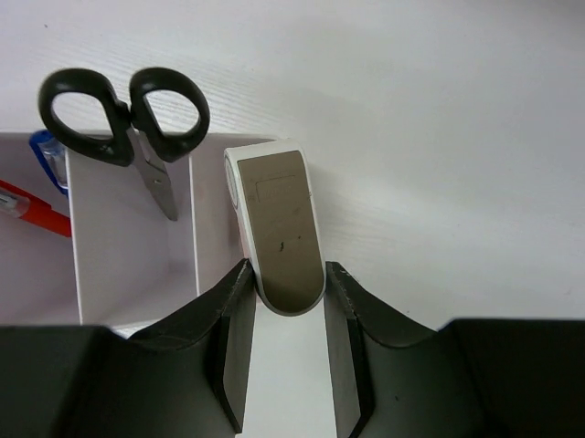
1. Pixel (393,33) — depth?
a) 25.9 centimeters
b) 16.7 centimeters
a)
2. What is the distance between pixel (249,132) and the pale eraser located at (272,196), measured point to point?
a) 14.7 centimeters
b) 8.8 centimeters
a)
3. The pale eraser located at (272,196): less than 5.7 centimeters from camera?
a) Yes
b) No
b)
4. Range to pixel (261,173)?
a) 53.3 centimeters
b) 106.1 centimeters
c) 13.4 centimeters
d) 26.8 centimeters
c)
